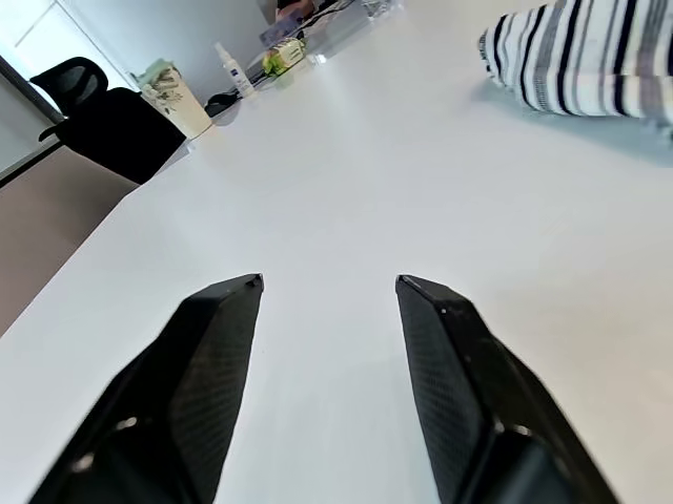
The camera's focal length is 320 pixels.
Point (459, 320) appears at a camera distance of 65 mm.
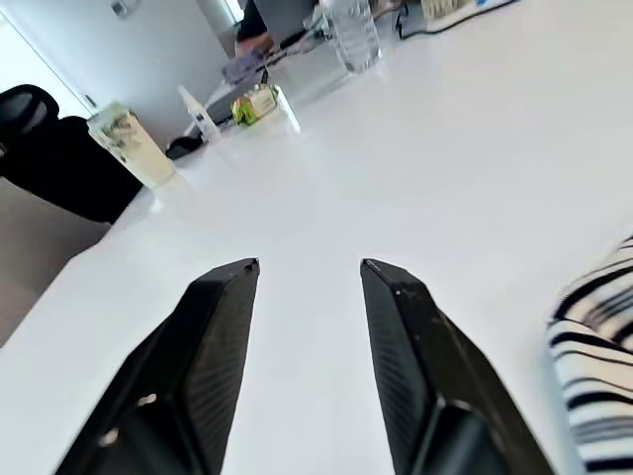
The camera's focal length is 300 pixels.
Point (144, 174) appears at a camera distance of 604 mm.
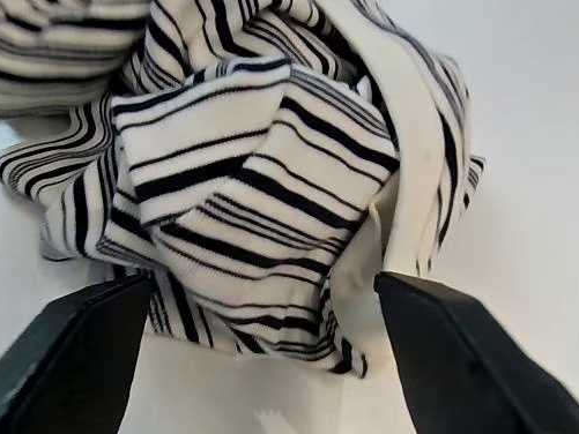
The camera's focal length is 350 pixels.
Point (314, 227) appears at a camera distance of 112 mm.
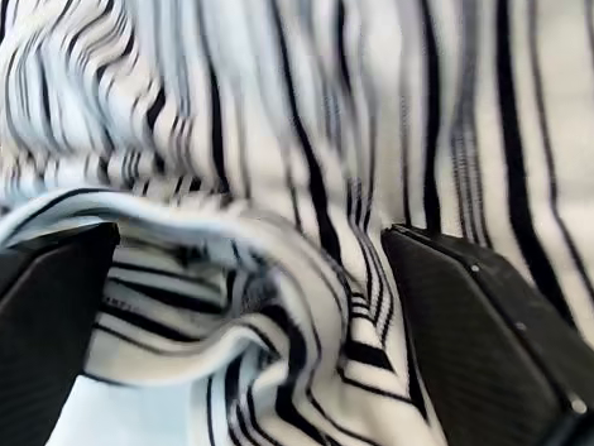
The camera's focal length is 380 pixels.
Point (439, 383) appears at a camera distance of 75 mm.
